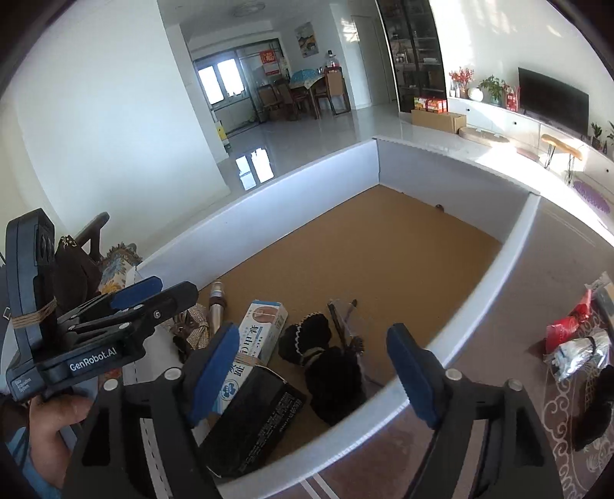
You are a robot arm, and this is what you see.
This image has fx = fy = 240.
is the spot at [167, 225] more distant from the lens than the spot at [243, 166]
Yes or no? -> No
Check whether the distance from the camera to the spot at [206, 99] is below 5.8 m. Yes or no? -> Yes
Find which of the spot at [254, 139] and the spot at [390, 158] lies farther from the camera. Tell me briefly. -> That's the spot at [254, 139].
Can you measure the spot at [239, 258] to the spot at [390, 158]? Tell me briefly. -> Somewhere around 0.31 m.
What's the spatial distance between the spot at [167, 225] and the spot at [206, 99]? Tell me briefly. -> Around 2.02 m, point to point.
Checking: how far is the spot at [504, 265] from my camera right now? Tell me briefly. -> 0.13 m or so.
